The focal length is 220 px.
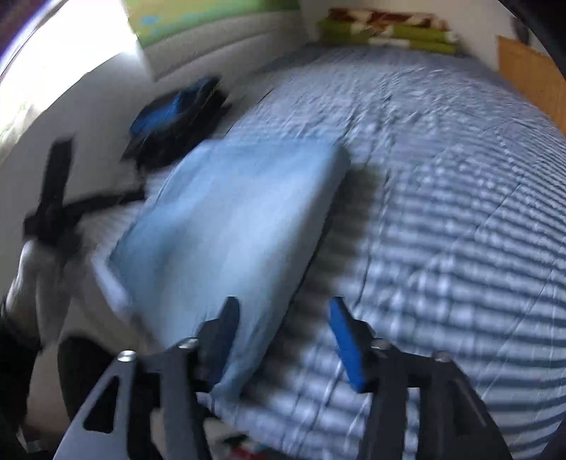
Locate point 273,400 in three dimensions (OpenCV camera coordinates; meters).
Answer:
(-0.006, 0.127, 0.150)

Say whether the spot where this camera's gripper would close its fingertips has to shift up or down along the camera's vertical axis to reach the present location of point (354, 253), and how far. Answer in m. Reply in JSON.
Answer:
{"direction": "up", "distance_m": 0.031}

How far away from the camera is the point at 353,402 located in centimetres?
13.3

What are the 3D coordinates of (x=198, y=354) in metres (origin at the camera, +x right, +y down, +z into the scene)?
(-0.031, 0.040, 0.071)

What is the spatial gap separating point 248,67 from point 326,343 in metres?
1.26

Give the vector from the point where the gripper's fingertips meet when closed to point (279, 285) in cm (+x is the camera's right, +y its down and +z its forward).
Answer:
(-0.2, -0.6, 4.5)

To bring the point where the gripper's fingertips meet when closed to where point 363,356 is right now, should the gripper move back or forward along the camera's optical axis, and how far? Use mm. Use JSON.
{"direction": "back", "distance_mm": 61}

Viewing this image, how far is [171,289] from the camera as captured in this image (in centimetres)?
19.7

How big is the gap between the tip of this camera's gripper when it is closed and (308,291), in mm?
68

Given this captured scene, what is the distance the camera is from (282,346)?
0.570 ft

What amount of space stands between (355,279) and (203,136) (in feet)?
1.50

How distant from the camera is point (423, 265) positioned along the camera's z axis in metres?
0.17

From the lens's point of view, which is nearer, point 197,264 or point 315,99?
point 197,264

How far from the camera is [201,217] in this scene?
0.791 feet

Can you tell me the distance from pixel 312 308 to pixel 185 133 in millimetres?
442

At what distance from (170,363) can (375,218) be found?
0.685 feet

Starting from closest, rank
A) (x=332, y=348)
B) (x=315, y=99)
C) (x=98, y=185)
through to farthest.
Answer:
1. (x=332, y=348)
2. (x=315, y=99)
3. (x=98, y=185)

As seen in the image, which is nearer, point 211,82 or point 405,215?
point 405,215

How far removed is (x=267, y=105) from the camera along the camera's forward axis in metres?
0.44

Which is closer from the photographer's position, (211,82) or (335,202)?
(335,202)

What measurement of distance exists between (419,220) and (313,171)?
120mm

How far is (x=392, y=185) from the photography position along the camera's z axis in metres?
0.22

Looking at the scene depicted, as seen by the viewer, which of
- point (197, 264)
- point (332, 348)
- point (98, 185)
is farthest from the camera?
point (98, 185)

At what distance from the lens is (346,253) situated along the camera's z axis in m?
0.20

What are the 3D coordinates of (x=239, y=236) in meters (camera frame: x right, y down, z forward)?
(-0.039, -0.010, 0.205)

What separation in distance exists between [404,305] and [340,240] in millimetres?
87

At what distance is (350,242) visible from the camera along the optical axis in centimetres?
20.3
